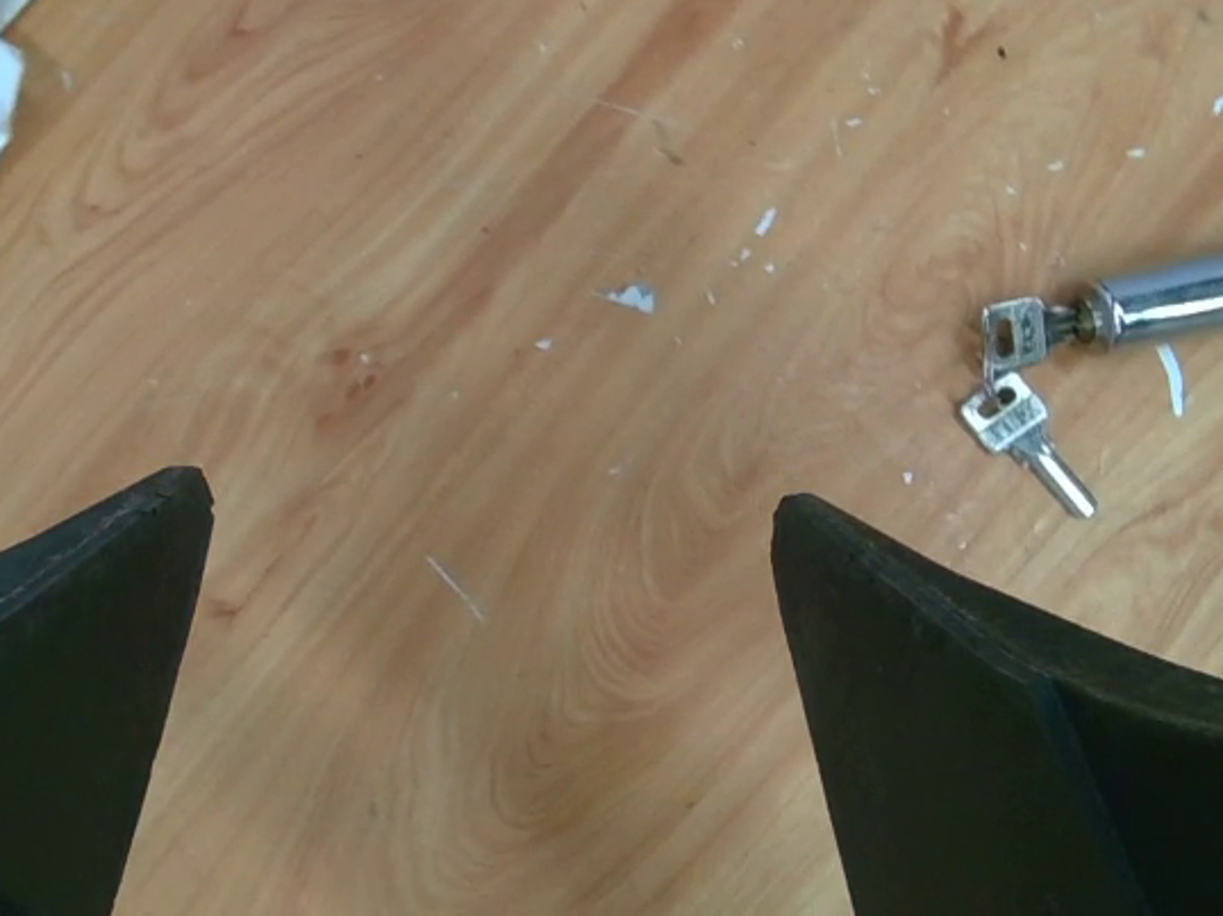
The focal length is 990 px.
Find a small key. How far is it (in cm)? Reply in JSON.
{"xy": [1008, 417], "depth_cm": 25.2}
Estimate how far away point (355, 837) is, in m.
0.259
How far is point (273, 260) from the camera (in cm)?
28.9
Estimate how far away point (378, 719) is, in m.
0.263
